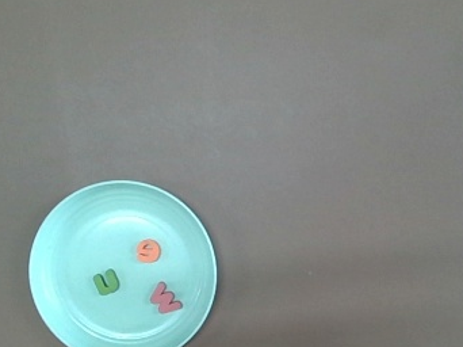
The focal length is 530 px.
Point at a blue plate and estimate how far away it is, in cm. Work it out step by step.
Position in the image: (123, 269)
Endpoints: (29, 272), (215, 272)
Span in the image = 215 - 29 = 186 px
Actual span ~ 19.8 cm
Depth = focal length * actual span / span in the image = 530 * 19.8 / 186 = 56.4 cm
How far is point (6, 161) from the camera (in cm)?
56.4
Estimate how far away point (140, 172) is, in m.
0.568
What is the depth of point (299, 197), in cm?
57.5
